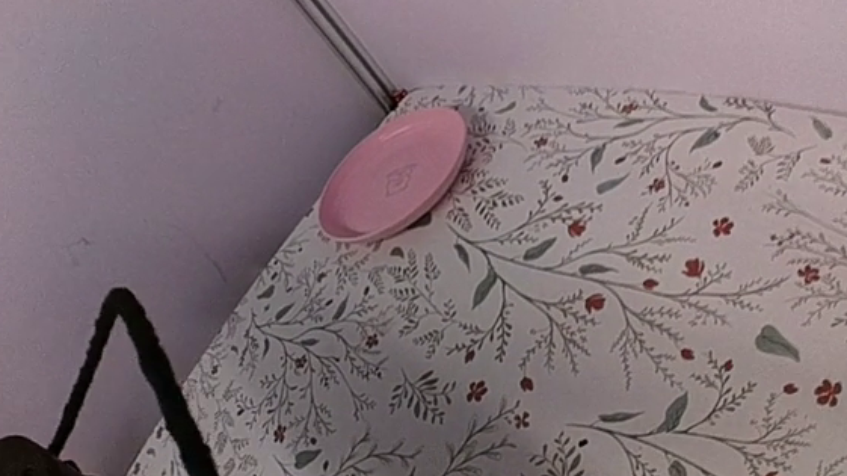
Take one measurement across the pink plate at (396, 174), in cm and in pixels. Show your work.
Actual size ≈ 19.2 cm
Edges: (333, 237), (457, 113)
Size in the image = √((457 − 333)² + (237 − 113)²) = 175 px
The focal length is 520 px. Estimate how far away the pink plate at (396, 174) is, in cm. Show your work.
Distance from the camera = focal length × actual size / size in the image = 520 × 19.2 / 175 = 57.1 cm
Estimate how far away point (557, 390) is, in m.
0.331
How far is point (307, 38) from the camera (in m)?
0.654
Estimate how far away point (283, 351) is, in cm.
51.2
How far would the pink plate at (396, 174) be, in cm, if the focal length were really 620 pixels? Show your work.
Distance from the camera = focal length × actual size / size in the image = 620 × 19.2 / 175 = 68.0 cm
